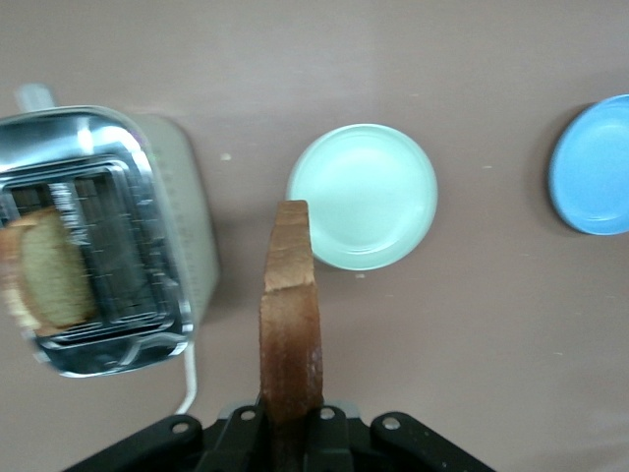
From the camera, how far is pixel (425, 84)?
504 mm
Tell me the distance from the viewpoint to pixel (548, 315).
618 mm
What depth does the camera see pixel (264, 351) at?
115 mm
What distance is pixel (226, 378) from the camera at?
590 mm
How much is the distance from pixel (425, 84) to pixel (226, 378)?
516 mm
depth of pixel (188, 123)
488 mm
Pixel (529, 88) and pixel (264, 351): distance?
562 mm
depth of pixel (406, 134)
519 mm
